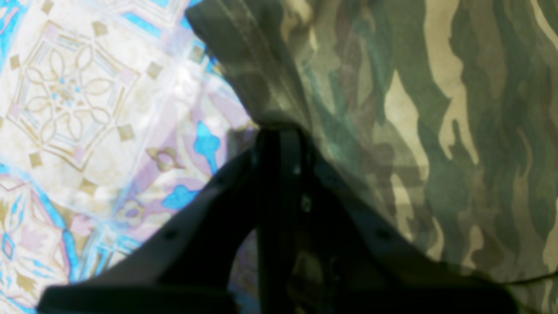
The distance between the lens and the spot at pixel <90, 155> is 0.120 meters.
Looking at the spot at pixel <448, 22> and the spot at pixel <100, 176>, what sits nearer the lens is the spot at pixel <448, 22>.
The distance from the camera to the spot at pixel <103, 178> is 0.121 meters.
